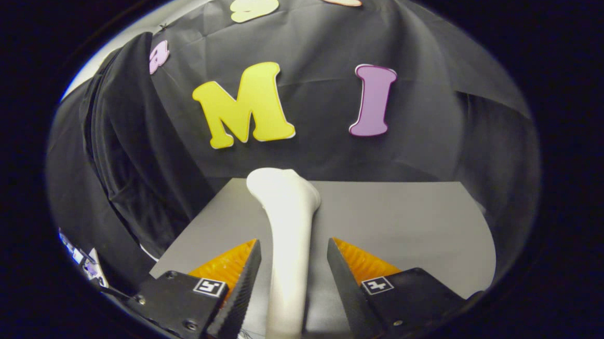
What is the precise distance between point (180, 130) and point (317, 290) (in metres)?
0.893

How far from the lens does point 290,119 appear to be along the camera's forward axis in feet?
1.897

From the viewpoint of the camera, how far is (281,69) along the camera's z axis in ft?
1.518

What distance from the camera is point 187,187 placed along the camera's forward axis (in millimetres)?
268

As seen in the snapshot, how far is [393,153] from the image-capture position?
598 mm

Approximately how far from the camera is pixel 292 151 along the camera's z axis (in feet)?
2.164

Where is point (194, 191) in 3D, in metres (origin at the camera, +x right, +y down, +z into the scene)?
(-0.216, 0.050, 0.284)

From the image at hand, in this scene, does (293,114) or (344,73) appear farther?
(293,114)

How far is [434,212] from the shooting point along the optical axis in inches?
7.39

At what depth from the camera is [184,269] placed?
0.143m

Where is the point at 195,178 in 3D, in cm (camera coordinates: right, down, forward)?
(-21.7, 2.0, 29.2)

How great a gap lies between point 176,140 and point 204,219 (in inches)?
7.12

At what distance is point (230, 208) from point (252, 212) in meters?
0.051

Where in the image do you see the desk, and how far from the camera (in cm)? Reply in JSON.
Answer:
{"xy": [404, 219], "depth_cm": 19.6}

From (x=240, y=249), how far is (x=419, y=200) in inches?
10.65

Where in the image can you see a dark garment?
(124, 157)

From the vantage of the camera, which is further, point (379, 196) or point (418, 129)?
point (418, 129)

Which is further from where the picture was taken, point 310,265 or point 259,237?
point 259,237

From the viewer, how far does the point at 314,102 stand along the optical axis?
1.727ft
